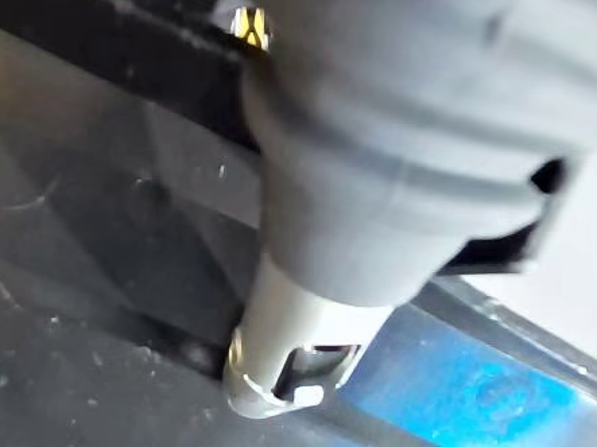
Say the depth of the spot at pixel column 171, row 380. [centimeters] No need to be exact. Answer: 10 cm
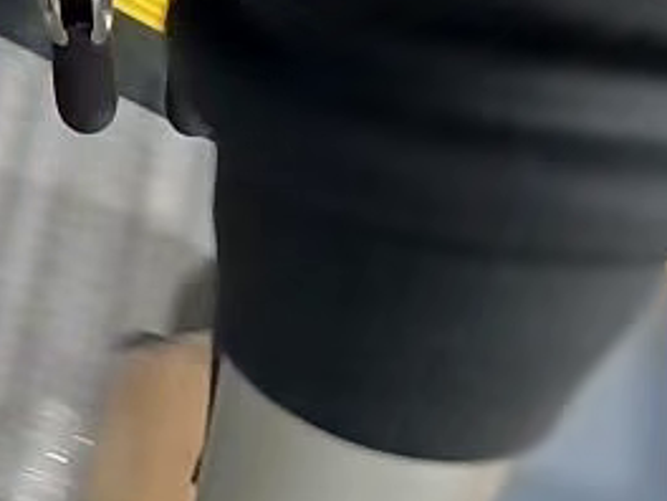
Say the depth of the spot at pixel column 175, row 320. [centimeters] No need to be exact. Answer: 68 cm
